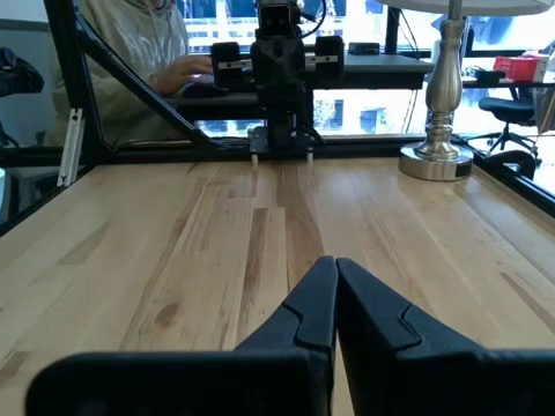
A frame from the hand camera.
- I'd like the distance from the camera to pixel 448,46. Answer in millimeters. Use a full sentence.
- The camera is separated from pixel 448,46 by 567 mm.
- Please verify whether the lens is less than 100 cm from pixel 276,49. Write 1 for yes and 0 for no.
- 1
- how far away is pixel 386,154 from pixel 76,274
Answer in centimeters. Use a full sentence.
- The segment joining pixel 76,274 and pixel 386,154 has a length of 56.3 cm.
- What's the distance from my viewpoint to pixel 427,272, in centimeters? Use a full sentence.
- The camera is separated from pixel 427,272 by 38.1 cm.
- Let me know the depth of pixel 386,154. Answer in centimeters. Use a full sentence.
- The range from the camera to pixel 386,154 is 73.0 cm.
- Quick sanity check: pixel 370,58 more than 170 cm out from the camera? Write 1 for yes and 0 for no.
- 0
